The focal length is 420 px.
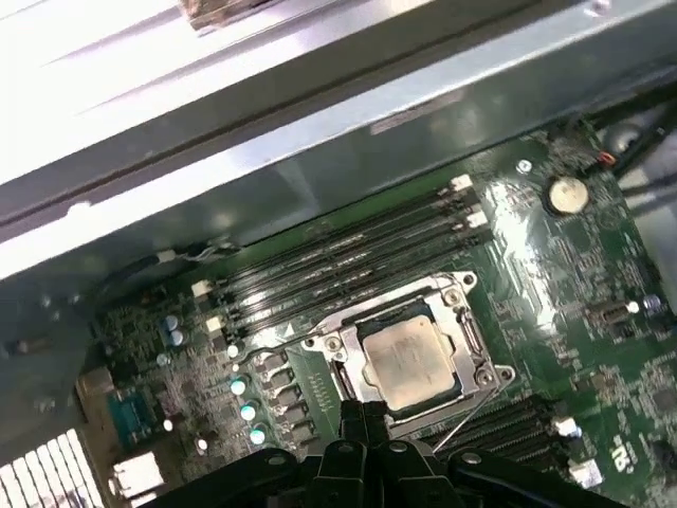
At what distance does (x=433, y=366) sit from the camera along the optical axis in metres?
0.22

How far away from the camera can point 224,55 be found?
268 mm

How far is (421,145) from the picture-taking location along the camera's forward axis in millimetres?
173

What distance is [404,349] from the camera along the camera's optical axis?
22.4 centimetres

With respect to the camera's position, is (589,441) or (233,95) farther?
(589,441)

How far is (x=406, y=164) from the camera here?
20.0 cm

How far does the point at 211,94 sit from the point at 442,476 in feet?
0.33

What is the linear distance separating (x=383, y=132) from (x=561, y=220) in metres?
0.14

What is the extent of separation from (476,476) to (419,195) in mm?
157

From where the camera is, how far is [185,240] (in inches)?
7.41

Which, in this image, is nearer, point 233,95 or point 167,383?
point 233,95

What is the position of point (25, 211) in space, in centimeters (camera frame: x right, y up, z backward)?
(-6.6, 1.0, -8.9)

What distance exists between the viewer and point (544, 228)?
23.0 cm

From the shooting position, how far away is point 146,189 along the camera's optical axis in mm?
88

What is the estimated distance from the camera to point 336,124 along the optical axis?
0.09 m

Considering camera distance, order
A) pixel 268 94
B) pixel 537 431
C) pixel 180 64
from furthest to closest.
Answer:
1. pixel 180 64
2. pixel 537 431
3. pixel 268 94

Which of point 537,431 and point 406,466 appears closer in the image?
point 406,466

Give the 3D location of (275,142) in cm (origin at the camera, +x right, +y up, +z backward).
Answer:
(-1.3, 2.4, -8.7)

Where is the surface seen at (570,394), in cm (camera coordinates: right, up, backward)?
(12.8, -7.4, -22.7)

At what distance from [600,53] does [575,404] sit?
0.18m

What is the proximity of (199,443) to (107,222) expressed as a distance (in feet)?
0.57

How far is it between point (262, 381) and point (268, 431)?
0.03 m

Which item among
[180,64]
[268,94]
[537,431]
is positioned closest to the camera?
[268,94]
